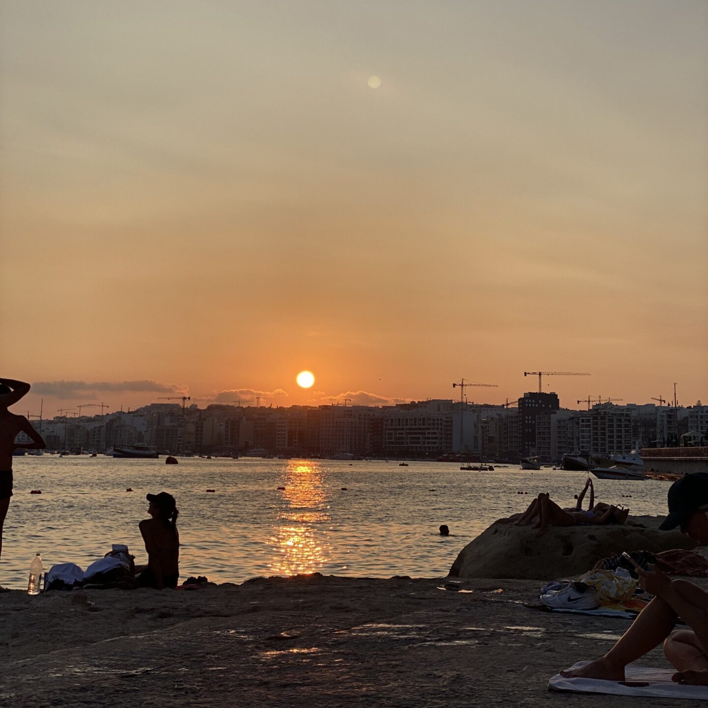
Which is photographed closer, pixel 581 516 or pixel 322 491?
pixel 581 516

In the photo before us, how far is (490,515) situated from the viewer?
42.6 m

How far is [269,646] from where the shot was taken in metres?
6.64

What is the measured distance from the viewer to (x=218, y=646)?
6586mm

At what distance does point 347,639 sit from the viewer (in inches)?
274

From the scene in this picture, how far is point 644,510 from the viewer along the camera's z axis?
53.5 meters

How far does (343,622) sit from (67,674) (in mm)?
2949

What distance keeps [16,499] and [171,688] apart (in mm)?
48418

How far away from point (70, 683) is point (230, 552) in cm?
1896

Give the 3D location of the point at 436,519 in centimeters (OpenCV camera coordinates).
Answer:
(363, 732, 3725)

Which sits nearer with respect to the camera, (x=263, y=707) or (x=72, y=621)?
(x=263, y=707)

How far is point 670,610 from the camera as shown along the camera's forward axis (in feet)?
15.5

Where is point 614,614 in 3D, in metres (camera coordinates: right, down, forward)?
(2.53, 2.53, 8.18)

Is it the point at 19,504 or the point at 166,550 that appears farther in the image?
the point at 19,504

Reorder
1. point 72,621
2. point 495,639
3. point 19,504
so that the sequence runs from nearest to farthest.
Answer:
point 495,639 → point 72,621 → point 19,504

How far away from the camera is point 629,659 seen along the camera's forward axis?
4918 mm

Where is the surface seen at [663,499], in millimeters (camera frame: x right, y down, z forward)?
(24745, 11597, 67438)

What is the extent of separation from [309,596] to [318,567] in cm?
1051

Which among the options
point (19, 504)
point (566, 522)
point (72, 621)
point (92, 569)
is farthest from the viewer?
point (19, 504)

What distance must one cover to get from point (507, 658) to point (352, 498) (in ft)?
175

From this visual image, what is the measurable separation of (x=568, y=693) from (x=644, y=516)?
1632 centimetres

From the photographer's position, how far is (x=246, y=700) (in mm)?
4945

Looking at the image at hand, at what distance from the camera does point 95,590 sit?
1037 cm
